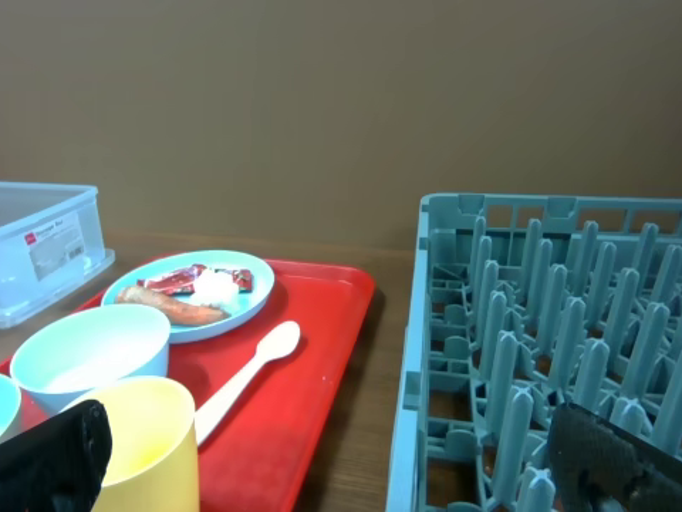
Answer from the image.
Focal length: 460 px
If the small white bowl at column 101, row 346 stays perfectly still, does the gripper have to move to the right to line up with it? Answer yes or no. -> no
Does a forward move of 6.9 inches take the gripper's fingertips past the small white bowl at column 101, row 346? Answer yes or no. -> no
